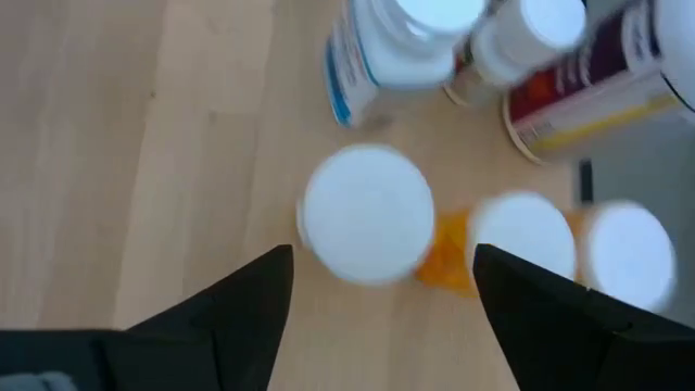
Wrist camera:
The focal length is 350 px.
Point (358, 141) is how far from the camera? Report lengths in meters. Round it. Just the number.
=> 0.34
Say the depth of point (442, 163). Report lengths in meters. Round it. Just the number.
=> 0.36
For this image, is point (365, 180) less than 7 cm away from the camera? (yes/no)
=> No.
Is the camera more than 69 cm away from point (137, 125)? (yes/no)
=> No.
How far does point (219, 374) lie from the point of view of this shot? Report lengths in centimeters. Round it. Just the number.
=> 6
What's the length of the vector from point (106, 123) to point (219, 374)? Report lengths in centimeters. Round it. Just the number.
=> 30
